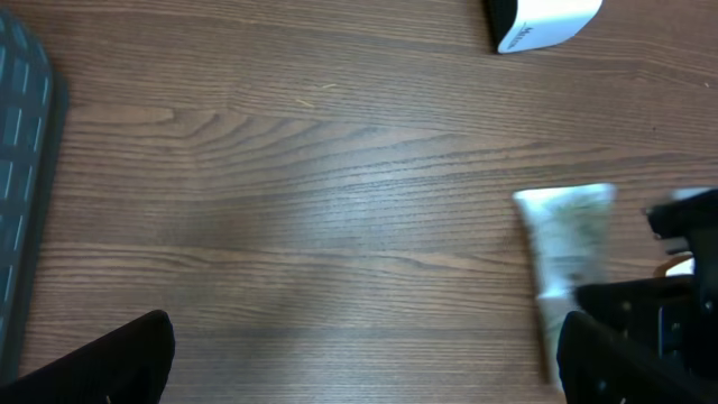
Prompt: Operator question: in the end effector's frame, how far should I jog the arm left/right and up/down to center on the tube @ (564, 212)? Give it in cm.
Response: 21.4 right; 10.4 down

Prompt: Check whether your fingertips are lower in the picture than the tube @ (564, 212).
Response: yes

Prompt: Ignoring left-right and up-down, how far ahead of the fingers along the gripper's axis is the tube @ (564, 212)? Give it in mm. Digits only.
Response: 268

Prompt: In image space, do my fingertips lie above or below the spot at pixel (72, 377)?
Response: above

